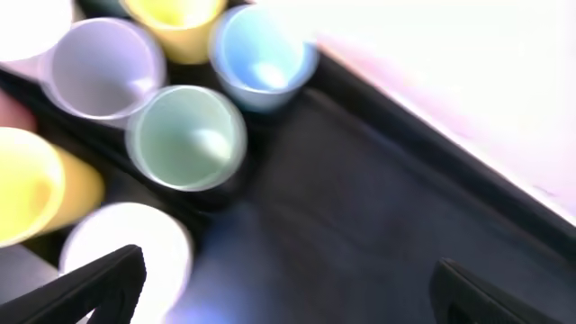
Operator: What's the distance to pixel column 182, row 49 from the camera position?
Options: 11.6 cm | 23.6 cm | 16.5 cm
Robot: 23.6 cm
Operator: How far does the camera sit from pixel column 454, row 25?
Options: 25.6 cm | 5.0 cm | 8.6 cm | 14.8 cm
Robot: 25.6 cm
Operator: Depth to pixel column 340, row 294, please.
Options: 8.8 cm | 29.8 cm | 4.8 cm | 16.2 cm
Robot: 29.8 cm
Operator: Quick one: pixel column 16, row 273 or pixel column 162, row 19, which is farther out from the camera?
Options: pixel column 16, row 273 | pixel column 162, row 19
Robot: pixel column 16, row 273
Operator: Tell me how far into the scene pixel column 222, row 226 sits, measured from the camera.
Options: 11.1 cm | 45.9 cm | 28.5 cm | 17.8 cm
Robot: 28.5 cm
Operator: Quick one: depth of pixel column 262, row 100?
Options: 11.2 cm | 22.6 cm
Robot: 22.6 cm
